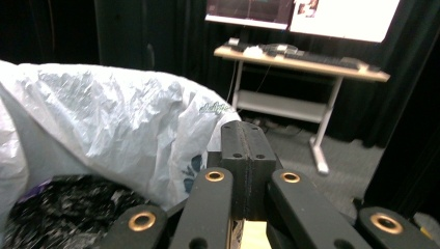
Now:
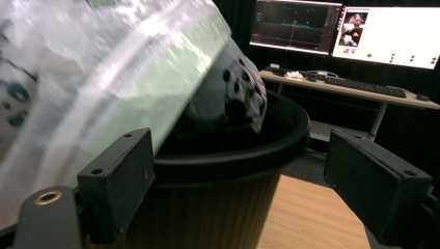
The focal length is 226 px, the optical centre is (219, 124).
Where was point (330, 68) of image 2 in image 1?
[290, 42]
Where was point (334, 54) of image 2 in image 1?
[292, 29]
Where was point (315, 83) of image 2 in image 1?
[274, 60]
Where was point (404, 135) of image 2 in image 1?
[357, 105]
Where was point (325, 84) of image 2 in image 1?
[284, 61]
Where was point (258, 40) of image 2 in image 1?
[215, 14]
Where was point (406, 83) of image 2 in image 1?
[359, 54]
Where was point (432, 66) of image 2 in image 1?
[380, 40]
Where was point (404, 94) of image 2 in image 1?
[358, 67]
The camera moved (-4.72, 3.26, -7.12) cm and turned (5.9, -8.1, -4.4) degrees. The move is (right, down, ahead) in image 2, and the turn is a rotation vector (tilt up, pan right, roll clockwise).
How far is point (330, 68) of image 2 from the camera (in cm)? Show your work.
Same point in image 1: (290, 42)
Lens distortion: small
Corrected for the turn = (290, 42) rotated by (-5.9, 8.1, 4.4) degrees = (330, 71)
Shift in y = 71 - 68 = 3 px, too small to triangulate
Depth ≈ 178.0 cm
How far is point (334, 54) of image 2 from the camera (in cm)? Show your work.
Same point in image 1: (292, 29)
Lens distortion: small
Corrected for the turn = (292, 29) rotated by (-5.9, 8.1, 4.4) degrees = (332, 58)
Shift in y = 58 - 54 = 4 px, too small to triangulate
Depth ≈ 160.5 cm
